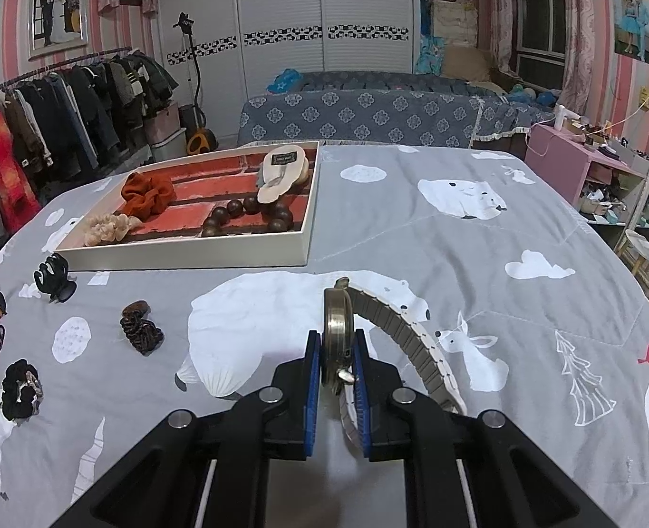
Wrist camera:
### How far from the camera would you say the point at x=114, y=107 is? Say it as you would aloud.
One hundred forty-six centimetres

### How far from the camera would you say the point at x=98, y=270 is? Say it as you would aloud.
Twenty-seven centimetres

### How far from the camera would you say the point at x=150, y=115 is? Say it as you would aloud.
One hundred ninety-eight centimetres

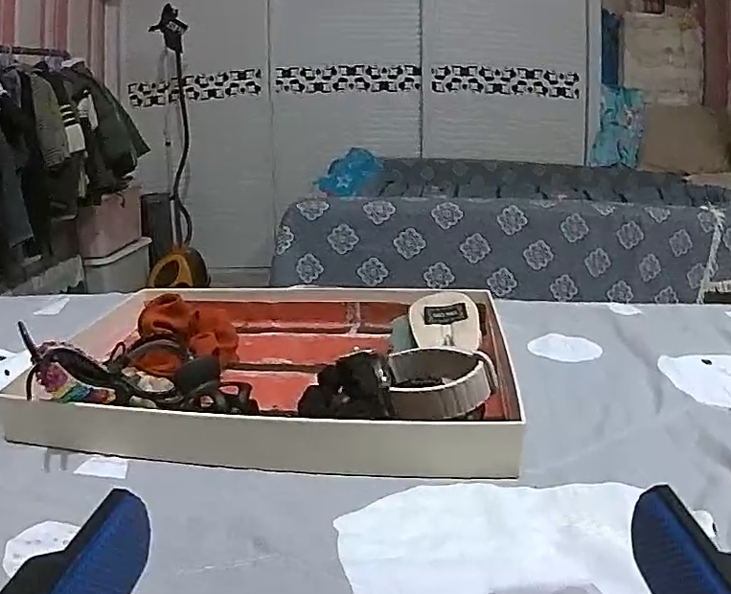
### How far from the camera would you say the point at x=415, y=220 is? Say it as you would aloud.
One hundred fifty-eight centimetres

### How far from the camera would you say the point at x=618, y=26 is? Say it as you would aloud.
Three hundred twenty-four centimetres

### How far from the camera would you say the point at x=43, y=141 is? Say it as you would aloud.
One hundred ninety-eight centimetres

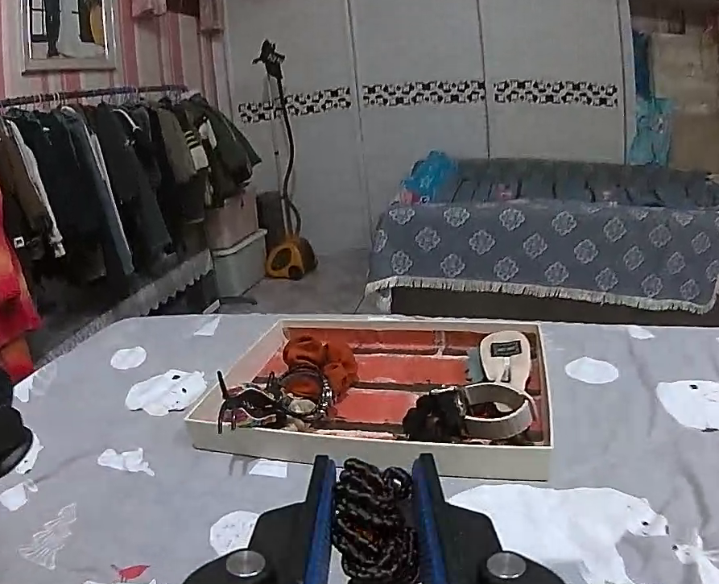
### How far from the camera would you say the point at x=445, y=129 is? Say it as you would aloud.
Three hundred forty-two centimetres

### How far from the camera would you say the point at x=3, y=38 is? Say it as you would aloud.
One hundred fifty-nine centimetres

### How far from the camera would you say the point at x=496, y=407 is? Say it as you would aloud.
Forty-three centimetres

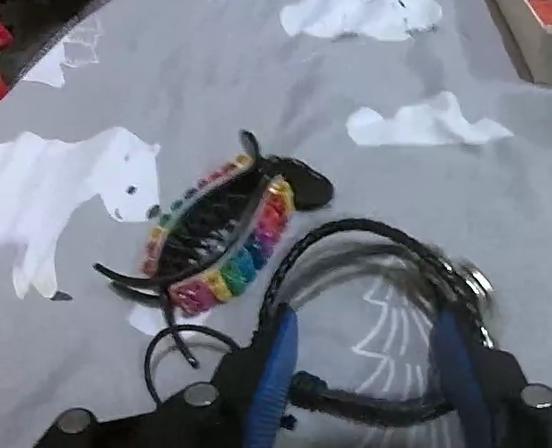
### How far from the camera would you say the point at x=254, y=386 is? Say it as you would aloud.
Eight centimetres

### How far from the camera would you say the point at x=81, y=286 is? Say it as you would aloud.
Seventeen centimetres

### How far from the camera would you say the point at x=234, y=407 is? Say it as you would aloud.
Eight centimetres

